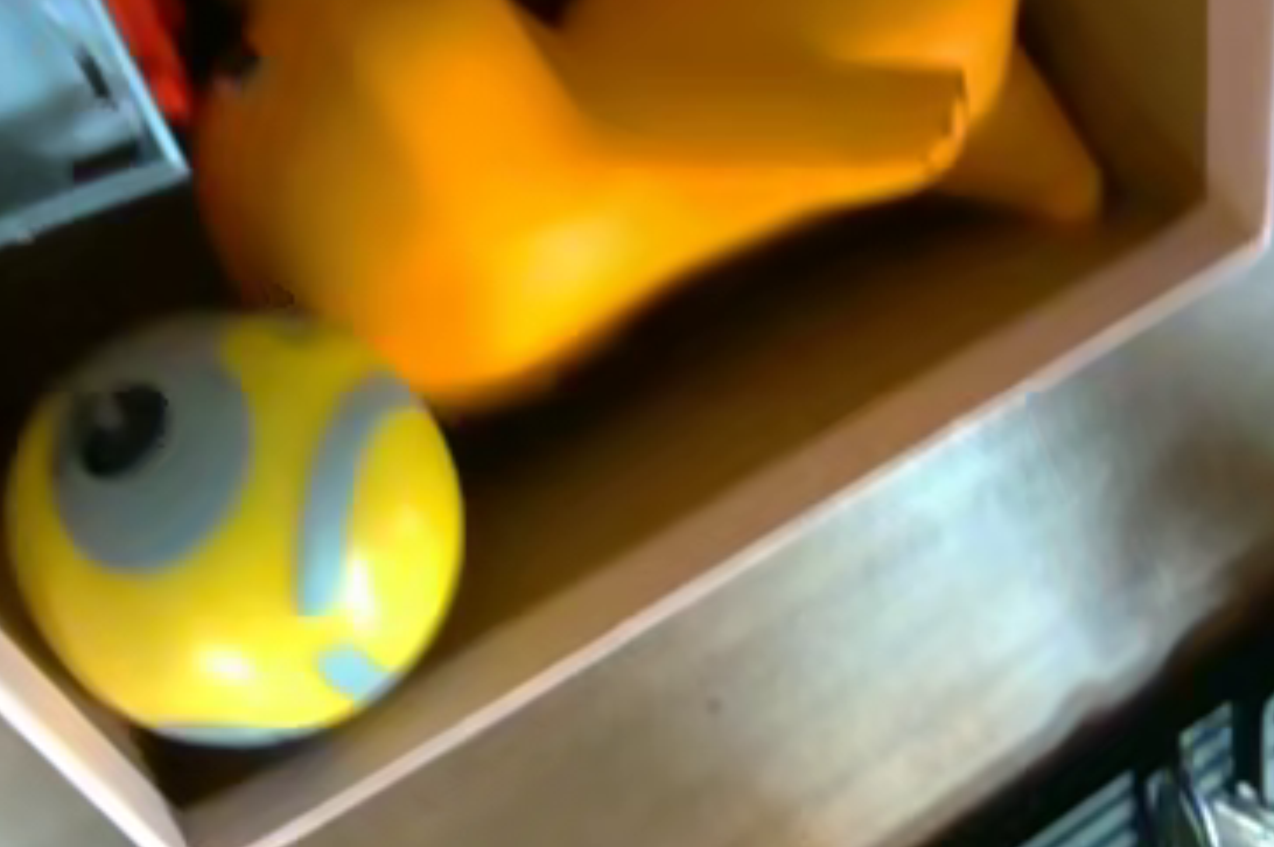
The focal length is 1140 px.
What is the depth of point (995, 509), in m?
0.331
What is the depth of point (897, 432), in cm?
17.0
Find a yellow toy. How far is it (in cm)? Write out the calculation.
Position in the image: (232, 481)
Opposite edges: (71, 665), (405, 387)
Apparent size = √((405 - 71)² + (665 - 387)²) = 435 px
Real size ≈ 5.3 cm
Depth = focal length · real size / apparent size = 1140 · 5.3 / 435 = 13.9 cm
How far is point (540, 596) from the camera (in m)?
0.169
